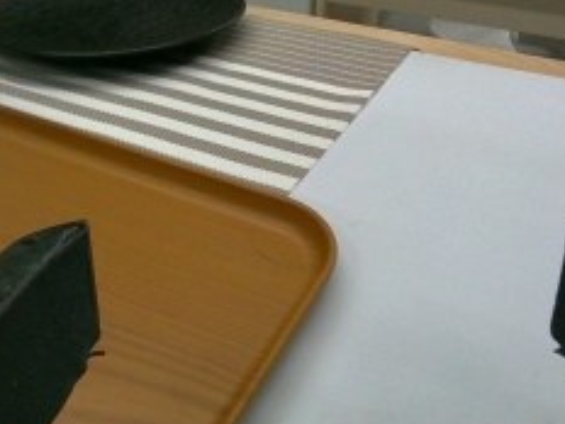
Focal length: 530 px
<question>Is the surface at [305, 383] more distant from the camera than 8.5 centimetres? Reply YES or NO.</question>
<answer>YES.</answer>
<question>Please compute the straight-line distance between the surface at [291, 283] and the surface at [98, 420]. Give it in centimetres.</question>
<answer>8 centimetres.</answer>
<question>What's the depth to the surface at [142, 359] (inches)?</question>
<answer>7 inches.</answer>
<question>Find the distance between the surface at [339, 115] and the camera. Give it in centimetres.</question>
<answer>32 centimetres.</answer>
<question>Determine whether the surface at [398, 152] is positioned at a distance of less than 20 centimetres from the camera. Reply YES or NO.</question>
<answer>NO.</answer>
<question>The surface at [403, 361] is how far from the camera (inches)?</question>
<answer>7 inches.</answer>
